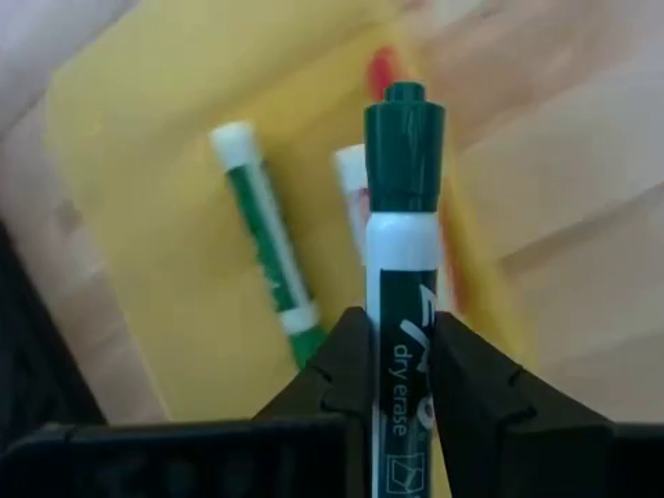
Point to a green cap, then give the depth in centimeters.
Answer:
[403,126], 8.8 centimeters

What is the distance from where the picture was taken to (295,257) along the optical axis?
20.1 centimetres

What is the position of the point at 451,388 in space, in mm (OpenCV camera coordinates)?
(21, 25, 78)

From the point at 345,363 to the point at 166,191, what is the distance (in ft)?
0.614

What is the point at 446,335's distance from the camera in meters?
0.088

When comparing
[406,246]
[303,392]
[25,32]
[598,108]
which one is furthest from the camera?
[25,32]

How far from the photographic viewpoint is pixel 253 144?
0.630ft

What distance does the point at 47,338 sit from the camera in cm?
28.5

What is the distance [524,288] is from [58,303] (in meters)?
0.273

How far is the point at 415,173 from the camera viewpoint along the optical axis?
0.089 meters

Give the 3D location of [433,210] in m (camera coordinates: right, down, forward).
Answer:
(0.021, -0.008, 0.093)

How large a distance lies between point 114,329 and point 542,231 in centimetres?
24.2

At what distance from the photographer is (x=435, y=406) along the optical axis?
3.54 inches

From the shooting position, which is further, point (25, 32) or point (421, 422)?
point (25, 32)

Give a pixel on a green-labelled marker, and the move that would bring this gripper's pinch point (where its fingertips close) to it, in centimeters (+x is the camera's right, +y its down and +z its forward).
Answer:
(266,235), offset (-4.6, -2.6, 8.5)

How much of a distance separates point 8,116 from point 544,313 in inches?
12.09

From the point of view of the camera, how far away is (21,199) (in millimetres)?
284

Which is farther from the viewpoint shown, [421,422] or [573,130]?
[573,130]

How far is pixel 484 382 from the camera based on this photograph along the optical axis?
6.8 centimetres
